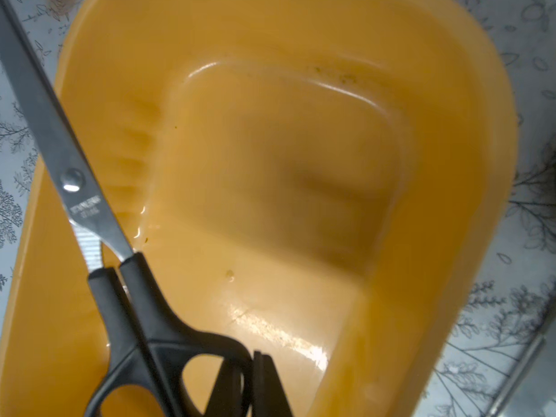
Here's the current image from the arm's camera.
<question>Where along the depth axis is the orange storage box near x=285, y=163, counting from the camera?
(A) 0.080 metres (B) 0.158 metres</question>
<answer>B</answer>
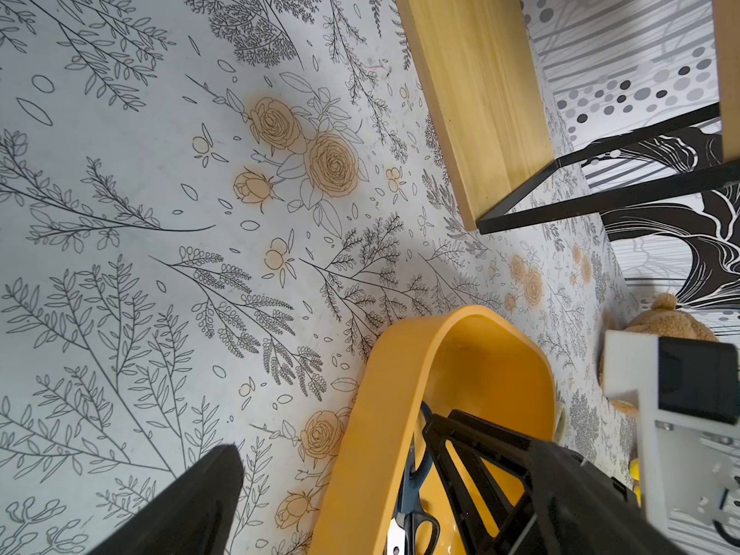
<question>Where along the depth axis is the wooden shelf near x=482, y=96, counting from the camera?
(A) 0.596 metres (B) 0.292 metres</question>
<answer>B</answer>
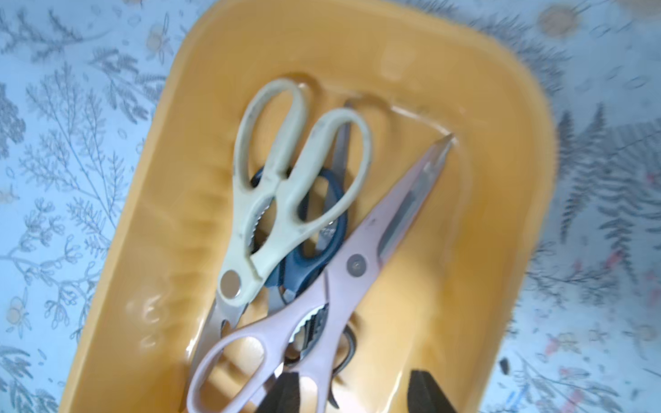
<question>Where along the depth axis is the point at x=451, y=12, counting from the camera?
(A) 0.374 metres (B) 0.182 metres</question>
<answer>B</answer>
